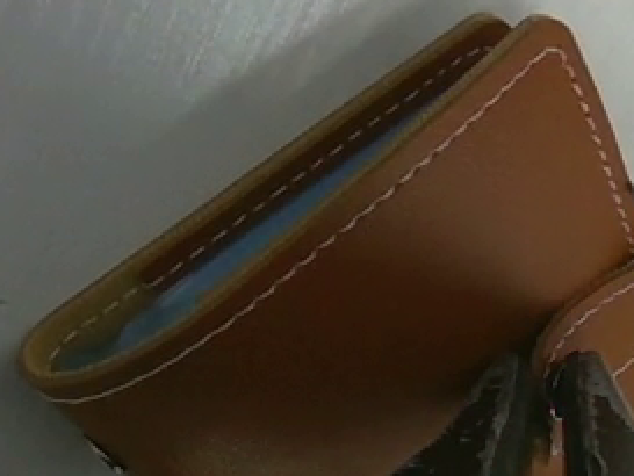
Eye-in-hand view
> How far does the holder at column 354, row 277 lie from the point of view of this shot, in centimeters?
Estimated at 12.7 centimeters.
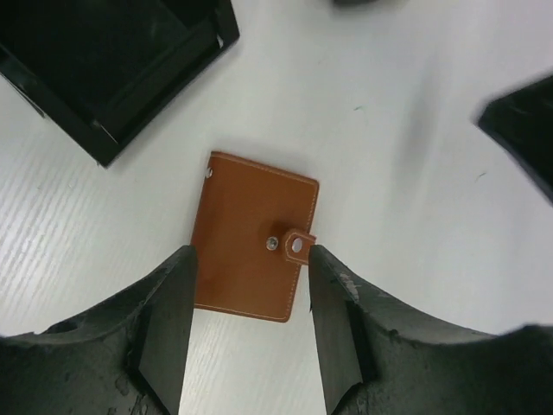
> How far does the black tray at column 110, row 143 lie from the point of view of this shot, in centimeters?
Estimated at 19.7 centimeters.
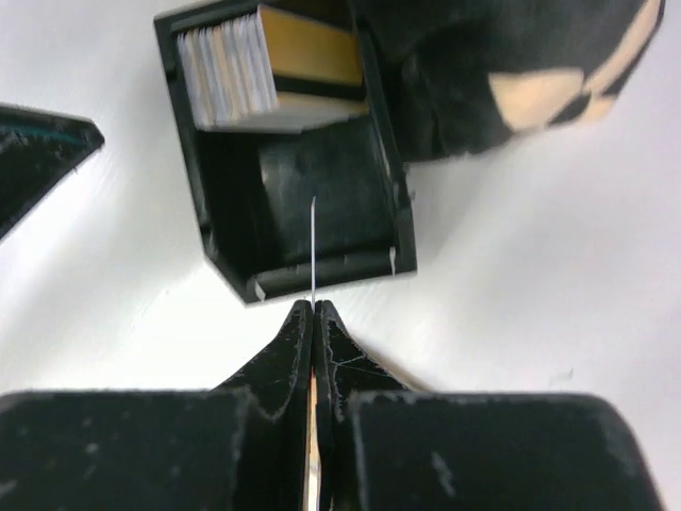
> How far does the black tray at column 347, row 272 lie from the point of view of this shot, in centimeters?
Estimated at 29.4 centimeters.
